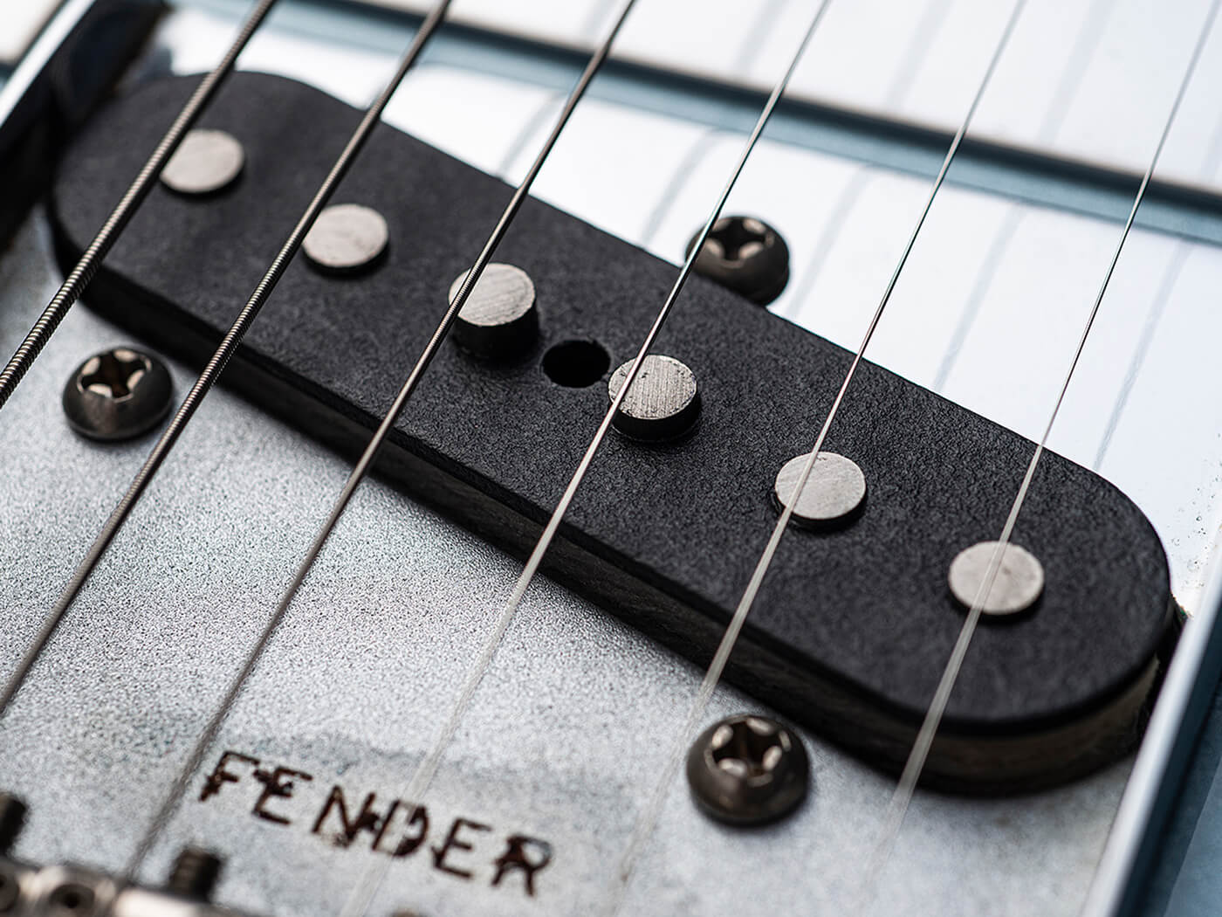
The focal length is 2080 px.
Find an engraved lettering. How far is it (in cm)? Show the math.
Position in the image: (382, 824)
Edge pixels: (207, 775), (541, 871)
Size in the image = √((541 - 207)² + (871 - 775)²) = 348 px
Actual size ≈ 1.8 cm
Depth = focal length × actual size / size in the image = 2080 × 1.8 / 348 = 10.8 cm
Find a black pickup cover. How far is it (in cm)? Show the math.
Position in the image: (651, 501)
Edge pixels: (70, 150), (1139, 699)
Size in the image = √((1139 - 70)² + (699 - 150)²) = 1202 px
Actual size ≈ 6.9 cm
Depth = focal length × actual size / size in the image = 2080 × 6.9 / 1202 = 11.9 cm
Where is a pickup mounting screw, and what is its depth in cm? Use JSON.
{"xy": [748, 770], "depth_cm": 11.0}
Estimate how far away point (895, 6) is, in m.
0.15
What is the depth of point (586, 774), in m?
0.11
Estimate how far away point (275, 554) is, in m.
0.12
